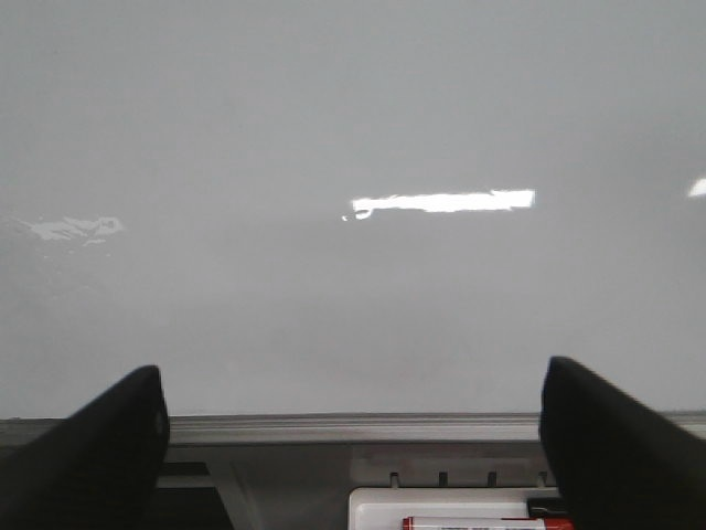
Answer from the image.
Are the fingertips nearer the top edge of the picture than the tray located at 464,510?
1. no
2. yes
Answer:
2. yes
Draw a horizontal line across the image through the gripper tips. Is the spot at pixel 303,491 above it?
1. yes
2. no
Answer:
2. no
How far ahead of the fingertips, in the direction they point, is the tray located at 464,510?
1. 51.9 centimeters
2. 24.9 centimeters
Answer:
2. 24.9 centimeters
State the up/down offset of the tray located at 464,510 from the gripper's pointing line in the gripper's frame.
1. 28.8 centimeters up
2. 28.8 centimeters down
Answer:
2. 28.8 centimeters down
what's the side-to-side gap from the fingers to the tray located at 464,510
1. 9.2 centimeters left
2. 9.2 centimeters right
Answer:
2. 9.2 centimeters right
